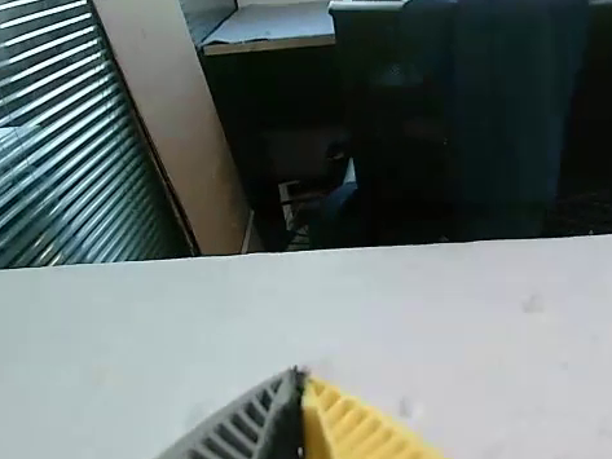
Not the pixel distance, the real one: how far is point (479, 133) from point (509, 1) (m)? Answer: 0.110
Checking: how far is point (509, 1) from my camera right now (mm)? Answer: 497
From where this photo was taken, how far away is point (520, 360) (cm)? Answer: 38.2
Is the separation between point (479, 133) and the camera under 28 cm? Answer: nope
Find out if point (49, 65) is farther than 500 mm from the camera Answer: yep
